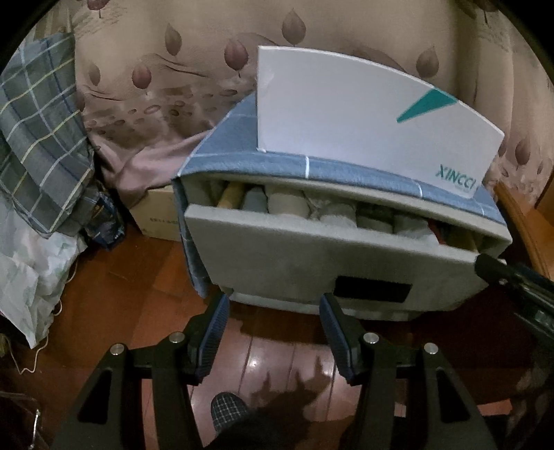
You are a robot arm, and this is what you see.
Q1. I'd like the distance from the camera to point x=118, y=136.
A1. 51.5 centimeters.

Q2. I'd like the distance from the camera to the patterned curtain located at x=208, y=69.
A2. 38.2 centimeters.

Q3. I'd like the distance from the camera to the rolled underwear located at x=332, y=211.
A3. 26.4 centimeters.

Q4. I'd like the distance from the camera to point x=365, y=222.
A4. 28.4 centimeters.

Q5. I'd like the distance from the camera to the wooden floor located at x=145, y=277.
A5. 62.7 centimeters.

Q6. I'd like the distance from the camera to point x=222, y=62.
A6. 37.1 centimeters.

